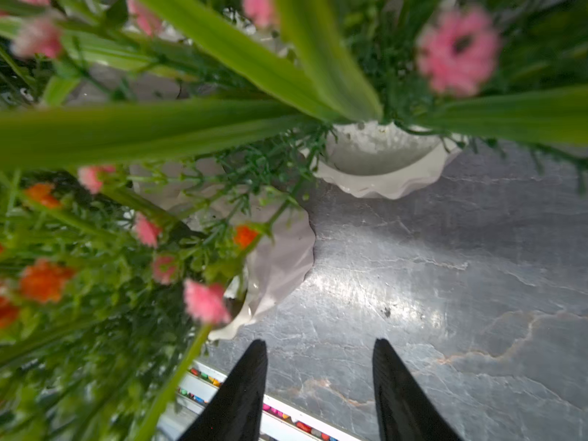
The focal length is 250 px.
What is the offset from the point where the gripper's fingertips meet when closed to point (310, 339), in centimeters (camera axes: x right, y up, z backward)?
(0.6, -4.8, -12.0)

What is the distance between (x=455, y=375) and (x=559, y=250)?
0.340 feet

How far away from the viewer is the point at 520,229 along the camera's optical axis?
144 millimetres

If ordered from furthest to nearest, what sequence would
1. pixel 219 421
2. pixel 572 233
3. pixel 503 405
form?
pixel 503 405
pixel 572 233
pixel 219 421

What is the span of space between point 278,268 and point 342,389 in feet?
0.43

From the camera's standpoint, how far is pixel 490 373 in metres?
0.16

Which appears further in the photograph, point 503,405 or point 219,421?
point 503,405

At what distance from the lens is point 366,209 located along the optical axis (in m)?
0.18

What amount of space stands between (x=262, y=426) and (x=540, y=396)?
0.23 meters

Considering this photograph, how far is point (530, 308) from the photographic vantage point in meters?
0.15

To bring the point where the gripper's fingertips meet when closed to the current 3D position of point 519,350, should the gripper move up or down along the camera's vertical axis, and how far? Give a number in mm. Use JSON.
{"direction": "down", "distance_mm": 32}

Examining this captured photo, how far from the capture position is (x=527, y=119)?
45 mm

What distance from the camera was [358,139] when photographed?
0.401 feet

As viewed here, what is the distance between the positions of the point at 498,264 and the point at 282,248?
0.14m

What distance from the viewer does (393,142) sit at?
11.6cm

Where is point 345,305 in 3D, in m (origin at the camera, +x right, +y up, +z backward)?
(0.043, -0.064, -0.199)

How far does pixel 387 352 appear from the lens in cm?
8.7

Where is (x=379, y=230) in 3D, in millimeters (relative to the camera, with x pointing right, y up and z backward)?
(66, -7, -181)

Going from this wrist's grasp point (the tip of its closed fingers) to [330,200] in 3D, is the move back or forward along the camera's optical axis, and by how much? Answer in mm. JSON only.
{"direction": "forward", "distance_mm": 99}

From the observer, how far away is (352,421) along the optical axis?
20.8cm

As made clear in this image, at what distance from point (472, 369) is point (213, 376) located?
241mm

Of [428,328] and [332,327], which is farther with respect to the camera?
[332,327]

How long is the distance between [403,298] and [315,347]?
0.09m

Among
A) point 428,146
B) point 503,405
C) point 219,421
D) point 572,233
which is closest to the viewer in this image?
point 219,421

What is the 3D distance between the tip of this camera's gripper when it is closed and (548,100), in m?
0.10

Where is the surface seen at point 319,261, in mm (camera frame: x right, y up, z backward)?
(23, -31, -205)
